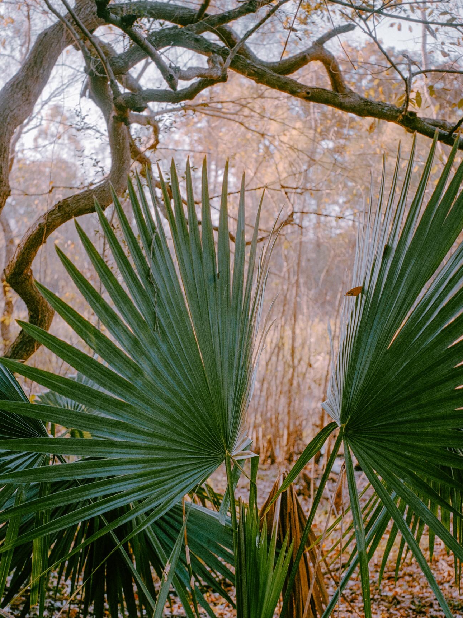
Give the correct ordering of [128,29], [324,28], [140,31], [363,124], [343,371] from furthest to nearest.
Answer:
[363,124]
[324,28]
[140,31]
[128,29]
[343,371]

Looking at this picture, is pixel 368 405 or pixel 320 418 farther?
pixel 320 418

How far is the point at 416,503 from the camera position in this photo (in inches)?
32.6

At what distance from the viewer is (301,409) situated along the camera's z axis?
15.5ft

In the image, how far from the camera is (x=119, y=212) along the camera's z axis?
98 centimetres

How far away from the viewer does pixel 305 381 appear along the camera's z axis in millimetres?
4846

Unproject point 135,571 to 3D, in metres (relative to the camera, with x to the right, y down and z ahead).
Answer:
(-0.20, 0.53, 1.07)

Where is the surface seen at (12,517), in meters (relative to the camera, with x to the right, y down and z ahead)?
(-0.37, 0.35, 0.88)

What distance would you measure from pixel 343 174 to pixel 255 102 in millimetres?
1107

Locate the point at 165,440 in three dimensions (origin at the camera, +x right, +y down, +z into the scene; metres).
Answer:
(-0.12, 0.24, 0.96)

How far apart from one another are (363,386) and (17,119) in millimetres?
2654

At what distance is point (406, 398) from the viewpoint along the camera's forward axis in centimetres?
86

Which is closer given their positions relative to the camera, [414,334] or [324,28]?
[414,334]

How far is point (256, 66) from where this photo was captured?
281 centimetres

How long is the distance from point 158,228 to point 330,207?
6.99 m

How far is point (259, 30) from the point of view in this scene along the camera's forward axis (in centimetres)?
478

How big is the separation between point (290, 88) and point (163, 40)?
0.76 m

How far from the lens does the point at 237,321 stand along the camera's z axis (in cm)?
100

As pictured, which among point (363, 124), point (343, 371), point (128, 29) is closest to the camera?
point (343, 371)

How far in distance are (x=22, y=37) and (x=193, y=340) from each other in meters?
5.62

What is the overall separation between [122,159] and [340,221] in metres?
4.52

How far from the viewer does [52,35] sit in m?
3.24

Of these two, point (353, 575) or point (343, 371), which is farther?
point (353, 575)
